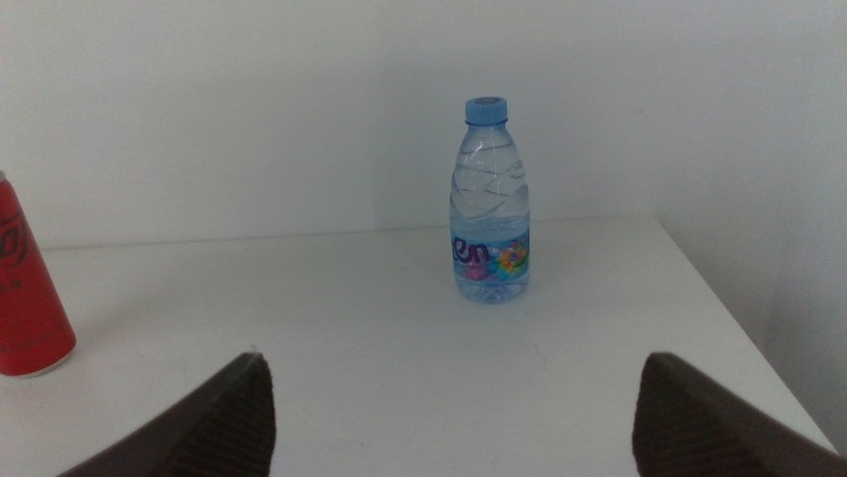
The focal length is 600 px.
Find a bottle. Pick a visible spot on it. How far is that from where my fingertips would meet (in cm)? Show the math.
Where the fingertips would meet: at (456, 397), depth ≈ 11.9 cm
Bottle: at (490, 194), depth ≈ 46.2 cm
Forward = object depth - fingertip depth = 46.2 - 11.9 = 34.3 cm
Right of the fingertips ≈ 4.5 cm
Down from the fingertips ≈ -6.6 cm
Total distance = √(forward² + right² + down²) = √(34.3² + 4.5² + (-6.6)²) = 35.2 cm
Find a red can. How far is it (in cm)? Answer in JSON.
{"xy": [36, 333], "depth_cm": 45.7}
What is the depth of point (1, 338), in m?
0.442
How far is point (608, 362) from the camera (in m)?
0.431
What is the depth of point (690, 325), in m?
0.465
